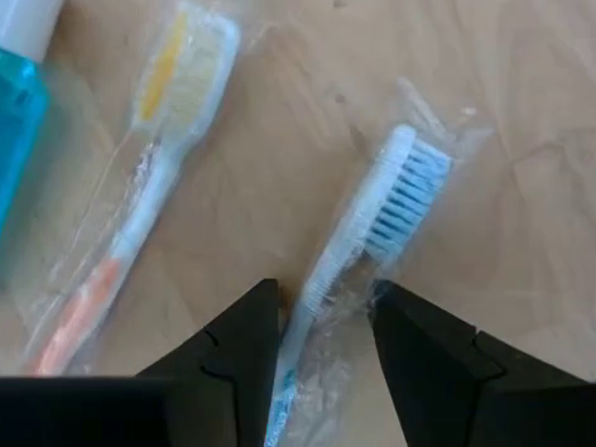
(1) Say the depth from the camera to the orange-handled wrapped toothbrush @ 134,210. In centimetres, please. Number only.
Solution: 10.4
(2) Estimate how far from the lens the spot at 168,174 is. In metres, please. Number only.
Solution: 0.104
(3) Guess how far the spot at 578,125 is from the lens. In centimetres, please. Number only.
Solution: 10.6
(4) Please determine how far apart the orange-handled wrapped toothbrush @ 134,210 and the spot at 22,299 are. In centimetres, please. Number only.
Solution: 4.1
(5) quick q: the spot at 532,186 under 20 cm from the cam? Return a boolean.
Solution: True
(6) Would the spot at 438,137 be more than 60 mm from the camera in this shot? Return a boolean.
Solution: True
